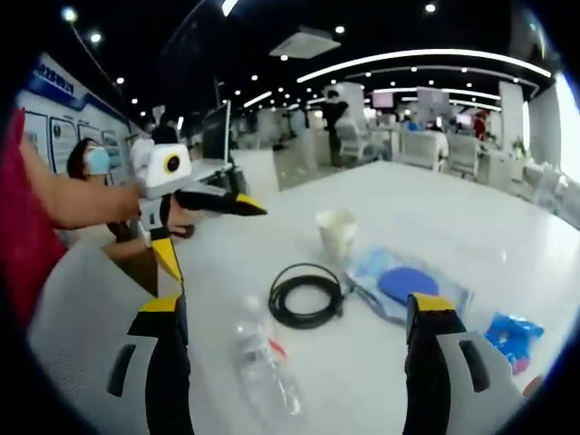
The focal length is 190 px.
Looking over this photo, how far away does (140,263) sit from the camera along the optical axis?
418mm

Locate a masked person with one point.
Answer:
(90,163)

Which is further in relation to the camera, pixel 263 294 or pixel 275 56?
pixel 275 56

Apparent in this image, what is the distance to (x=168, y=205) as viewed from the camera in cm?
22.3

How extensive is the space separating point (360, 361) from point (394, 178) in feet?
2.495

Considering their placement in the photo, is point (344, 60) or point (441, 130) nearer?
point (441, 130)

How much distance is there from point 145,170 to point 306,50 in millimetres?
3638

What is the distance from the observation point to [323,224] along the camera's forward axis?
0.346m

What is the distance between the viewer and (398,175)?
78.9 centimetres

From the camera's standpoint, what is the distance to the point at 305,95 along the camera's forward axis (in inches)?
174.58

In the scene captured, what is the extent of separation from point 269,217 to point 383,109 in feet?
11.006

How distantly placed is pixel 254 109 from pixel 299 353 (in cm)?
530.9

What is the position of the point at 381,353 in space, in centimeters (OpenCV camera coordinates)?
(10.7, 17.1, 17.0)

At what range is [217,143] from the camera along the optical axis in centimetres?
68.7

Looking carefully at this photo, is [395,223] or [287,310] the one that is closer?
[287,310]

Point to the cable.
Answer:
(306, 298)

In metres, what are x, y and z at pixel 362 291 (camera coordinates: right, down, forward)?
(0.106, 0.119, 0.264)

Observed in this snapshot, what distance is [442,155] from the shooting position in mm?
1816

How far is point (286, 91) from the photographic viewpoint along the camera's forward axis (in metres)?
4.354
